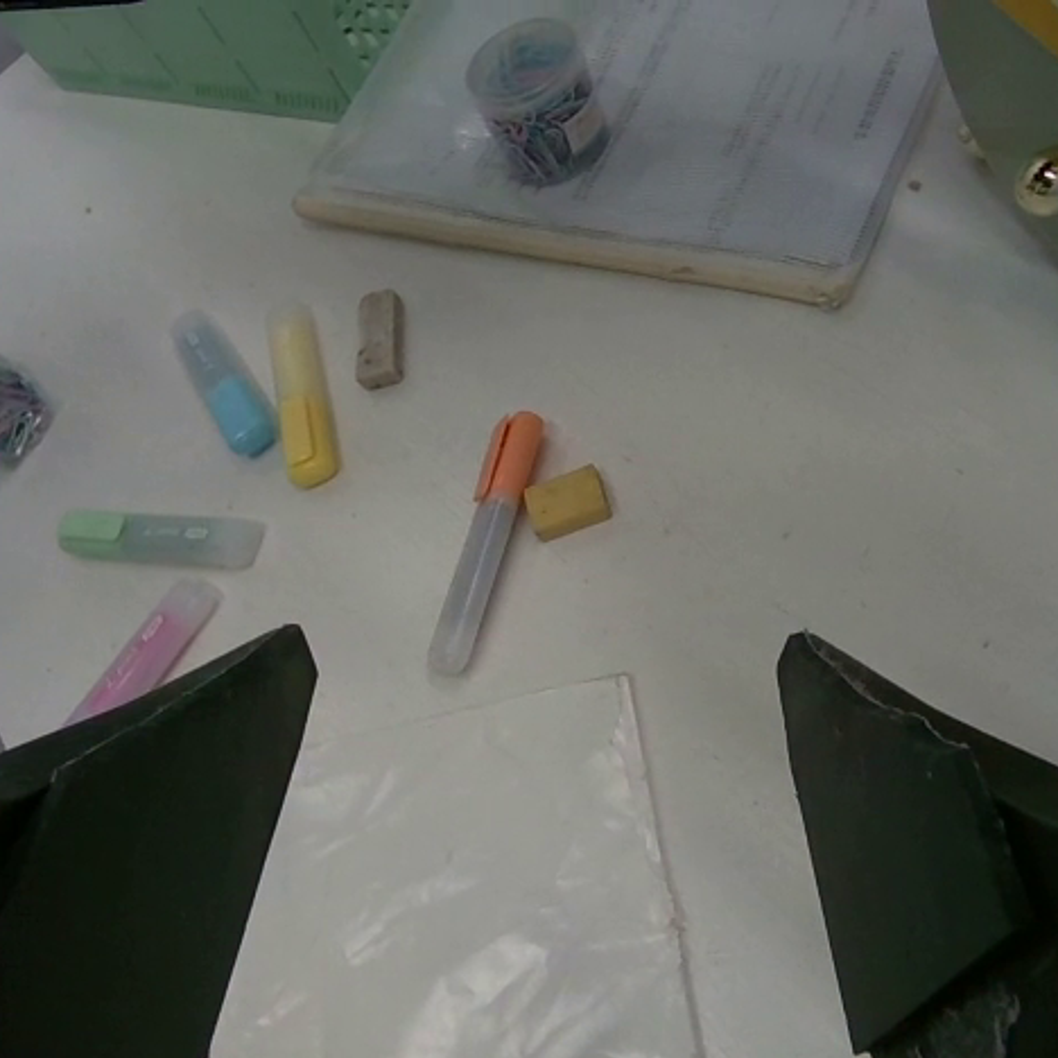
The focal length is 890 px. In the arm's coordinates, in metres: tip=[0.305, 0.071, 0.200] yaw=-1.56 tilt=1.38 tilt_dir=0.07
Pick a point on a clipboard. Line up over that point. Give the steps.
Clipboard: at (627, 159)
Going straight down, the gripper lands at: (710, 843)
Offset right in the image ≈ -0.020 m
Offset up in the image ≈ 0.337 m
Image right, in the arm's axes = (cos(yaw), sin(yaw)) = (cos(-1.56), sin(-1.56)) = (0.011, -1.000)
Image up, in the arm's axes = (-sin(yaw), cos(yaw)) = (1.000, 0.011)
Move = offset right × image right + offset up × image up = -0.020 × (0.011, -1.000) + 0.337 × (1.000, 0.011) = (0.337, 0.024) m
New position = tip + move = (0.305, 0.071) + (0.337, 0.024) = (0.642, 0.095) m
Distance to move = √(0.337² + 0.024²) = 0.338 m
Already lined up (within 0.02 m)? 0.338 ≥ 0.02, so no
